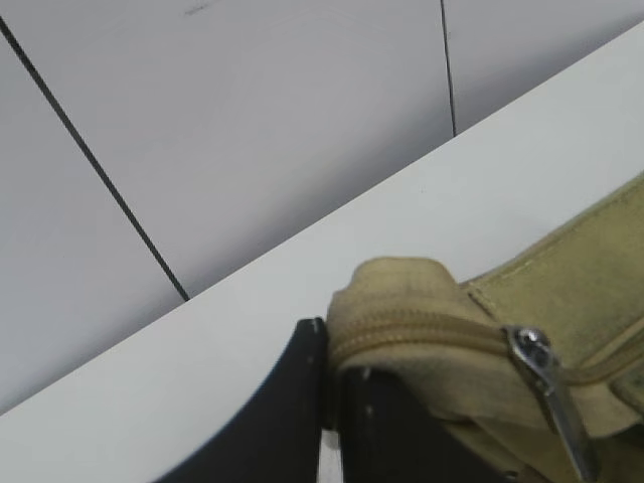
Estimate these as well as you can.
Quick one: depth of the spot at pixel (118, 339), in centimeters?
47.8

Between the spot at pixel (471, 134) and the spot at pixel (89, 252), which is at greater depth?
spot at pixel (471, 134)

I'd like the distance from the camera to the spot at pixel (321, 227). Use centimeters.
49.5

Give me the depth of the spot at pixel (57, 67). Use centimeters.
36.0

How far do you reckon the spot at pixel (321, 227) is from the spot at pixel (89, 252), in centimeters?
21.1

How far off is the spot at pixel (124, 405) from whoever took this picture, in centimeters?
40.0

Distance from camera to the spot at pixel (201, 427): does it exceed 66 centimetres? (Y/N)
N.

